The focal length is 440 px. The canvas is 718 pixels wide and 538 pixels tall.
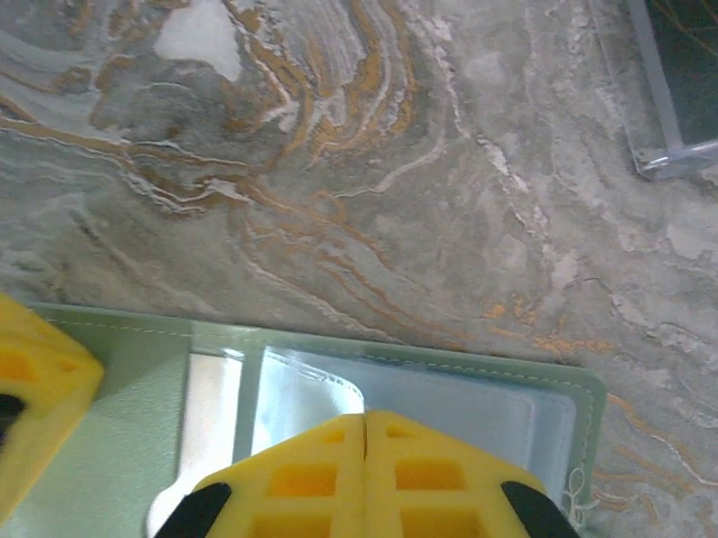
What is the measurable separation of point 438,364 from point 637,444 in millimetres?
55

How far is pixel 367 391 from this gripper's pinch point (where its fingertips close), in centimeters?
1.5

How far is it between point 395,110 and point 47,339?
0.313 ft

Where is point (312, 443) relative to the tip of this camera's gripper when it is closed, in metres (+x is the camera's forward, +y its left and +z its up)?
(-0.016, 0.010, 0.005)

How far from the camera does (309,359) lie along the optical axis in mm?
109

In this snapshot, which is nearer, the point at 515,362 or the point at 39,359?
the point at 39,359

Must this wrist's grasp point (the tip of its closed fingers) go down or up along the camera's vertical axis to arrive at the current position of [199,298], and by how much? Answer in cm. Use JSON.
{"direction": "up", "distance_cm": 2.8}

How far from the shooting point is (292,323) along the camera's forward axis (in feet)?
0.36

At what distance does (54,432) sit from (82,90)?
0.08 meters

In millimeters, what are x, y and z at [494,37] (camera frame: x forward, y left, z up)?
(104, -32, 56)

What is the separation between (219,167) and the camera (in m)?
0.11

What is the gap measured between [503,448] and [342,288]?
5.6 cm

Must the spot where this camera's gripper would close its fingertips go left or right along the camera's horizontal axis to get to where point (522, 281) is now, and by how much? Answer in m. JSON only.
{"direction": "right", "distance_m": 0.039}

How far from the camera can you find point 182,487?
0.368 feet

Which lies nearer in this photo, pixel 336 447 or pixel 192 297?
pixel 336 447

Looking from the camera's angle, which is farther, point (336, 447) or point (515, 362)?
point (515, 362)

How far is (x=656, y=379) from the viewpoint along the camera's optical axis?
0.11m

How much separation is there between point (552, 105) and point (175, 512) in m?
0.11

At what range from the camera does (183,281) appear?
109 mm

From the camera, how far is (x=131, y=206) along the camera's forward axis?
10.8 cm

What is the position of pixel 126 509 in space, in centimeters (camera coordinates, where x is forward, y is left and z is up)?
(11.3, 6.1, -6.3)

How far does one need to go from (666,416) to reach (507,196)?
0.07 m

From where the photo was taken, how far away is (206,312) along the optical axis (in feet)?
0.36

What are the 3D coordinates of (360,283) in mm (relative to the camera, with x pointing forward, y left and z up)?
(108, 0, -3)

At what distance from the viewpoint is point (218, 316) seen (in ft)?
0.36
